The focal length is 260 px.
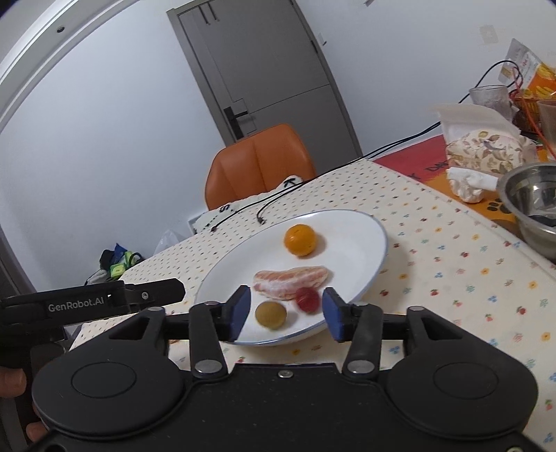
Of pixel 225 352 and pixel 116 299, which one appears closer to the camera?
pixel 116 299

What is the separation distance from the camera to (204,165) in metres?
1.700

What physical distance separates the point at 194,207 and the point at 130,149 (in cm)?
65.8

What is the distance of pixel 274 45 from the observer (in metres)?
1.450

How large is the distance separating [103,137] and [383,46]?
1.892 metres

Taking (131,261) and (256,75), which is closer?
(256,75)

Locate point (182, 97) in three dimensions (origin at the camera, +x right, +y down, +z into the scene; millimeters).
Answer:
(-706, -903, 1505)

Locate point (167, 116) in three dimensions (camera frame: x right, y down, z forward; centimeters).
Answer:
(-81.9, -78.2, 153.6)

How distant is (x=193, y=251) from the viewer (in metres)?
0.517

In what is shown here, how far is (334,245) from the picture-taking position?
29.7 cm

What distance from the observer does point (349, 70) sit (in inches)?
51.57

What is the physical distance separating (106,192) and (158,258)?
153.7 cm

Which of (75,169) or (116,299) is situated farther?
(75,169)

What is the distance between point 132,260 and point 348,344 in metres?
1.957

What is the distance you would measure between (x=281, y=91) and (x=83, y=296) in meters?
1.767

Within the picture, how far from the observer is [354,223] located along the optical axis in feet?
0.918

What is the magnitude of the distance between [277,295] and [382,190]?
25.9 cm

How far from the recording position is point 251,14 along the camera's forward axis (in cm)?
133.7

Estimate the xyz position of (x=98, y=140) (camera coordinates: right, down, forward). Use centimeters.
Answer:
(-141.0, -67.4, 148.6)

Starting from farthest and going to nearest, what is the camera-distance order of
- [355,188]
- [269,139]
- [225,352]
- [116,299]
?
[269,139] > [355,188] > [225,352] > [116,299]

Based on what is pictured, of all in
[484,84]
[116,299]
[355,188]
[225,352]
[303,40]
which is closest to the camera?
[116,299]

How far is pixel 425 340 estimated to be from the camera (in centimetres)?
6.4

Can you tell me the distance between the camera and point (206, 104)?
1.551 metres
